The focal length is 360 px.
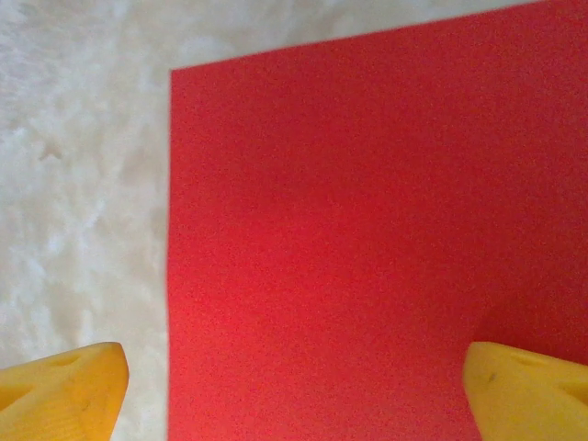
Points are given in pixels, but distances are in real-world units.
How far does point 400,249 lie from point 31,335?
0.861 ft

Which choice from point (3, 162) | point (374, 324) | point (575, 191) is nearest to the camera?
point (575, 191)

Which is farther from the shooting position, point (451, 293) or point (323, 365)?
point (323, 365)

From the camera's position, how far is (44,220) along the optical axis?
0.221 meters

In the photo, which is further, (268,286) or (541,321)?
(268,286)

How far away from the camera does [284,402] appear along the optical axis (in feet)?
0.424

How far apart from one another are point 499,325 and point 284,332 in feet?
0.221

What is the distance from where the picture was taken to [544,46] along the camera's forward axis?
0.081 m

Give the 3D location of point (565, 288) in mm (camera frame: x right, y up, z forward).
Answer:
(62, -15, 82)

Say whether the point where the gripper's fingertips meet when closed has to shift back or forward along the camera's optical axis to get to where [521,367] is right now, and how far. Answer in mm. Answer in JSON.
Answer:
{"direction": "back", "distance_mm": 18}

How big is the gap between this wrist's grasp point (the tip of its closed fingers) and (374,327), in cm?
2.8

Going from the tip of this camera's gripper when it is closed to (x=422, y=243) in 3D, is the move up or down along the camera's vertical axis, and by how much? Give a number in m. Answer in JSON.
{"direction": "up", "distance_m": 0.030}

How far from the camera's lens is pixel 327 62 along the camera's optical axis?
0.110 m

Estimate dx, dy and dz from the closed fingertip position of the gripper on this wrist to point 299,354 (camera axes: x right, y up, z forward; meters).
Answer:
(0.001, -0.009, 0.031)

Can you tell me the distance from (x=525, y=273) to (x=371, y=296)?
40mm

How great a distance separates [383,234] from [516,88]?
49 mm

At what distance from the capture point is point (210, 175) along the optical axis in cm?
14.1

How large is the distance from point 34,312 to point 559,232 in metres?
0.288

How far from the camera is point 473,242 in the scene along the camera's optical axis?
0.302ft

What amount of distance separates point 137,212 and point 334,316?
0.107 m

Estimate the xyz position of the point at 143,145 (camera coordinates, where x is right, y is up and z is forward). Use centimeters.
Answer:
(-6.8, 3.6, 16.2)

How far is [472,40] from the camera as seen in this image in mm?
89

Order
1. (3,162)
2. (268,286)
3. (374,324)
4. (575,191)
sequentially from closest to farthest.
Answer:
(575,191) → (374,324) → (268,286) → (3,162)

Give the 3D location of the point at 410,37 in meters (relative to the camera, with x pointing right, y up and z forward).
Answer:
(0.031, 0.050, 0.097)

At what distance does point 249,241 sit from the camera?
133 millimetres

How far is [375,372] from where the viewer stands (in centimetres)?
10.9

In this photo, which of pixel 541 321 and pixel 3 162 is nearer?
pixel 541 321
